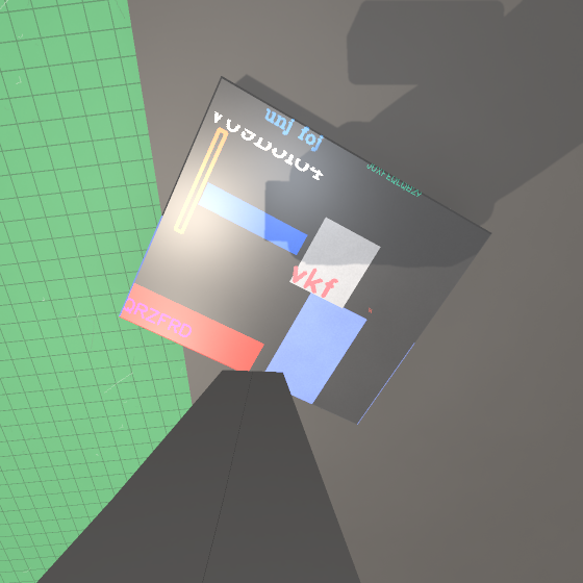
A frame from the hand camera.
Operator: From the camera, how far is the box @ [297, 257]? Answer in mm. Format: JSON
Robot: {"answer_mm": 182}
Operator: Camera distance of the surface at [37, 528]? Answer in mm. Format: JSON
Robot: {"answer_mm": 278}
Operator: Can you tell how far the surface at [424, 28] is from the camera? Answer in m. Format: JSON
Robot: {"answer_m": 0.179}
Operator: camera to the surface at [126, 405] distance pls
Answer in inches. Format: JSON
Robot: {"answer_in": 9.7}
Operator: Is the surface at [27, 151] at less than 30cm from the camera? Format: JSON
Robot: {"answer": true}
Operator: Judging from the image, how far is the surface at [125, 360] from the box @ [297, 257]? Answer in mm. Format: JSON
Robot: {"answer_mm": 125}
